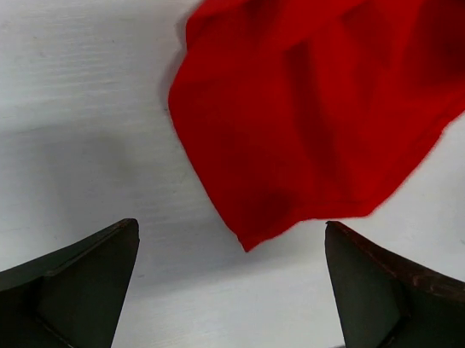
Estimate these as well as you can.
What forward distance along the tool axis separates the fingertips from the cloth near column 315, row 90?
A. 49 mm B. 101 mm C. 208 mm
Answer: A.
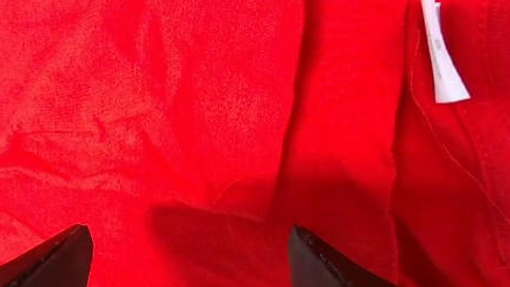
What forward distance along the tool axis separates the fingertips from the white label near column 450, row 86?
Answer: 5 mm.
